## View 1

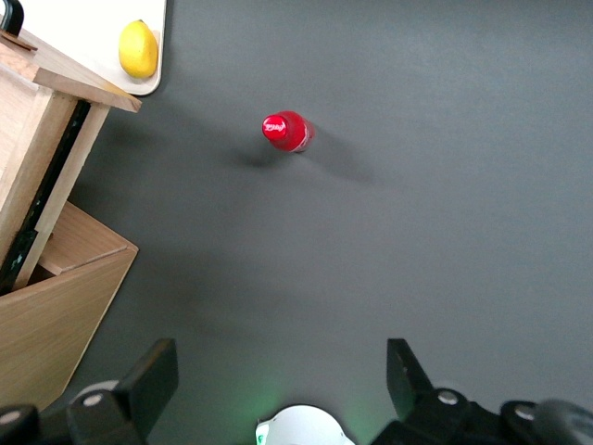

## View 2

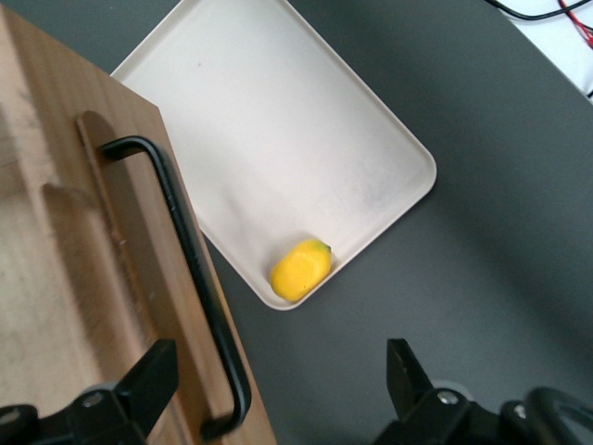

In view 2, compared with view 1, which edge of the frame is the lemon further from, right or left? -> Left.
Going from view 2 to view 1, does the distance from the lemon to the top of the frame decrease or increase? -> Decrease.
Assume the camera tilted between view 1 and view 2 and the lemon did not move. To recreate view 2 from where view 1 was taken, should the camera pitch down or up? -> Up.
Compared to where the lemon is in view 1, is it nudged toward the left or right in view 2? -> Right.
